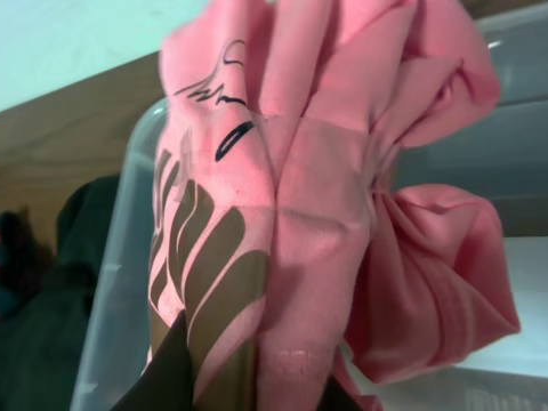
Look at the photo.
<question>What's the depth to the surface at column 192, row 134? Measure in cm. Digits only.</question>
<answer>9.9</answer>
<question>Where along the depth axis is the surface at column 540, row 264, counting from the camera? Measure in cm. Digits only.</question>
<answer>21.0</answer>
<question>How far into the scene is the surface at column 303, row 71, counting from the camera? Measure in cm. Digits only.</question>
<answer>10.2</answer>
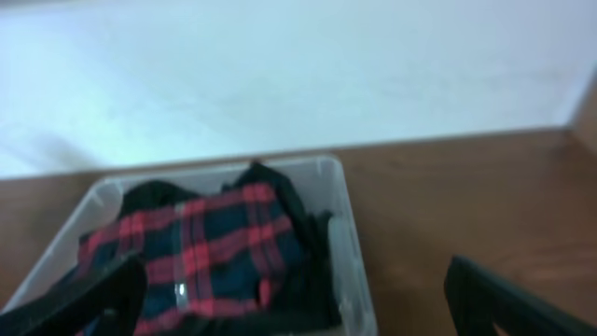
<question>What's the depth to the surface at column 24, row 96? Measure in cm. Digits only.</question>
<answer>60.8</answer>
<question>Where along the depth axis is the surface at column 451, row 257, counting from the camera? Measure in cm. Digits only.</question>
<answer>45.2</answer>
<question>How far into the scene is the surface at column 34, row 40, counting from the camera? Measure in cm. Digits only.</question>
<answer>54.0</answer>
